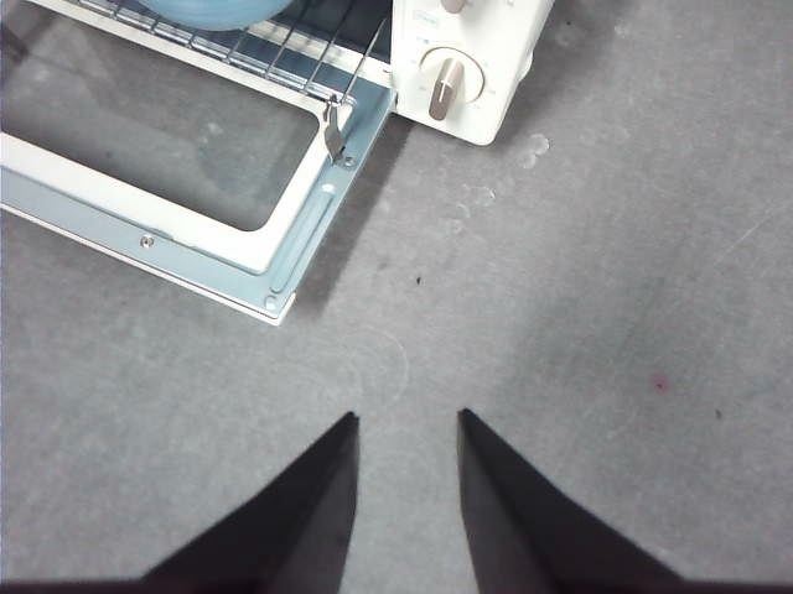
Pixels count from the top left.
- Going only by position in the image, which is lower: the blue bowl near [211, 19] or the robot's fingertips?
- The robot's fingertips are lower in the image.
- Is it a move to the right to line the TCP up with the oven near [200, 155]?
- no
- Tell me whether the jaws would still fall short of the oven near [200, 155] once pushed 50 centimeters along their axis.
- no
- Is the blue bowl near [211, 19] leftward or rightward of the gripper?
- Should be left.
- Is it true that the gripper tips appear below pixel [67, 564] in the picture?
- No.
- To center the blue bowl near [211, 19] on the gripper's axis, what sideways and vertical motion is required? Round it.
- Go 10 centimeters to the left and 10 centimeters up.
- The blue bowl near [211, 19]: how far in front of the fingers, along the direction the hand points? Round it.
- Approximately 22 centimeters.
